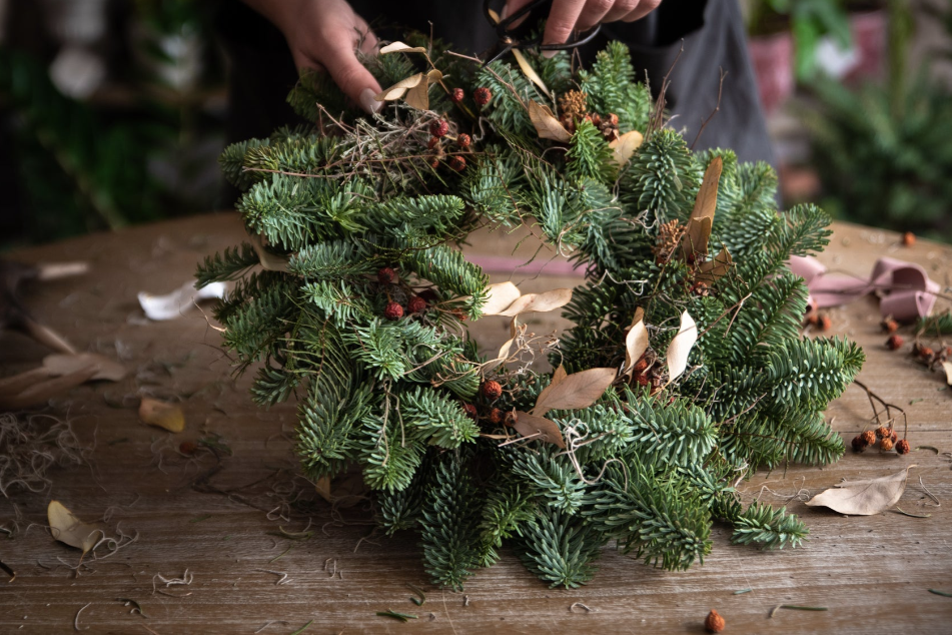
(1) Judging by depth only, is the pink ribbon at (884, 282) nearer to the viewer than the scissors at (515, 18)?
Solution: No
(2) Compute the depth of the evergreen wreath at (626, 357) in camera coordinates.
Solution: 76.0 cm
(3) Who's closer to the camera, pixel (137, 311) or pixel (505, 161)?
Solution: Pixel (505, 161)
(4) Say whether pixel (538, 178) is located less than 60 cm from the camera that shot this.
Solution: No
